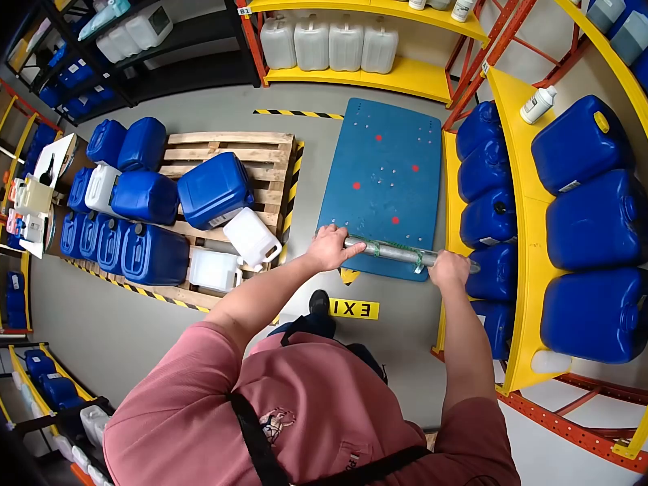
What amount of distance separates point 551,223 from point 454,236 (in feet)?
2.42

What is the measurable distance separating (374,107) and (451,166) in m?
0.64

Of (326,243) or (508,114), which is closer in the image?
(326,243)

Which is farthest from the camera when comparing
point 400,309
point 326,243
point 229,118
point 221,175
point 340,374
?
point 229,118

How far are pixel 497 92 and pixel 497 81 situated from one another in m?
0.07

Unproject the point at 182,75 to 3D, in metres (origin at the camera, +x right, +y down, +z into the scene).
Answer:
(-1.513, -1.705, 1.837)

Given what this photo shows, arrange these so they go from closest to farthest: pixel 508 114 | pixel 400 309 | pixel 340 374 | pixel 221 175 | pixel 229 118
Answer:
1. pixel 340 374
2. pixel 508 114
3. pixel 221 175
4. pixel 400 309
5. pixel 229 118

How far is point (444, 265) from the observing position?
21.05 inches

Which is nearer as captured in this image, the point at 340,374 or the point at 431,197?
the point at 340,374

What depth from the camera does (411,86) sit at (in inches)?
60.87

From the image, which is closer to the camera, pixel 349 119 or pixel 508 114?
pixel 508 114

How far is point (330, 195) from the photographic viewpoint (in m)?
1.37

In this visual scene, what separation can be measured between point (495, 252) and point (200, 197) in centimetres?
148.7

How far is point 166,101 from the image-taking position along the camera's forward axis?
1.89 m

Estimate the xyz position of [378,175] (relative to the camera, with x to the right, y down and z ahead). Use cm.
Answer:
(30.7, -38.0, 134.8)

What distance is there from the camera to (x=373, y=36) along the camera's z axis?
3.977ft

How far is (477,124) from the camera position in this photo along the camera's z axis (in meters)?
1.10

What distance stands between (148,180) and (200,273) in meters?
0.66

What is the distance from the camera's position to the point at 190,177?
1.19 m

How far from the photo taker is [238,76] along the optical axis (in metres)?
1.70

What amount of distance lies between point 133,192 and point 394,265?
158.9 centimetres

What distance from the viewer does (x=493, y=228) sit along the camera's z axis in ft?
3.21

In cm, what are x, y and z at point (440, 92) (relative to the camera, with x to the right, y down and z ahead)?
(88.1, -116.3, 151.2)
